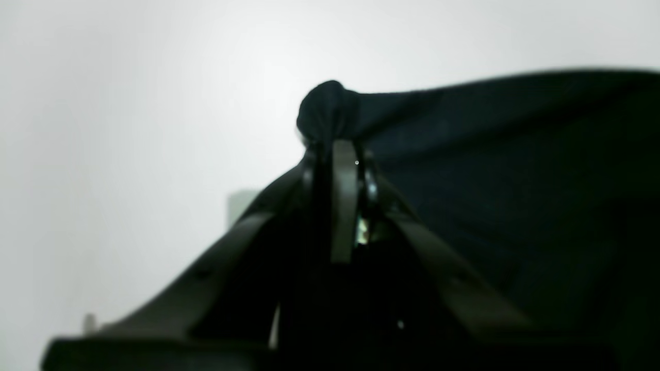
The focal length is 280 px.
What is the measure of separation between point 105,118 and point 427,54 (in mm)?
161

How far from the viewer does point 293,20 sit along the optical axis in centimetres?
13.9

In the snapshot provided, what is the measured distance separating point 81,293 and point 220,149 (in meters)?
0.09

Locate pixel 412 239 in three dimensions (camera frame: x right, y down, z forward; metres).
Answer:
(0.021, 0.014, 0.075)

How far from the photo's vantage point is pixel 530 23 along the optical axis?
0.14 meters

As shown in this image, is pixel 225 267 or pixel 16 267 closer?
pixel 225 267

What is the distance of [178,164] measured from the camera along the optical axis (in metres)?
0.13

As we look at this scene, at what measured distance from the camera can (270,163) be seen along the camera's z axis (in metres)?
0.13

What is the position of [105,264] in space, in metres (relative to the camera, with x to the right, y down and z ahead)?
(-0.108, 0.035, 0.130)

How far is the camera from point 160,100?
135mm

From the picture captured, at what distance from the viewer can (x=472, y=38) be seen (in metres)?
0.14

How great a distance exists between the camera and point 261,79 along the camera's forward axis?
136 millimetres

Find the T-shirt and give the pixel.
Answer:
[327,111]

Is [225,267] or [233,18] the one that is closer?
[225,267]

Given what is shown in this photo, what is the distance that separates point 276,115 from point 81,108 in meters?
0.10

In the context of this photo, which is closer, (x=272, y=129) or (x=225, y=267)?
(x=225, y=267)

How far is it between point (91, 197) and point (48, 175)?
25 mm

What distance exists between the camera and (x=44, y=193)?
13.3 cm
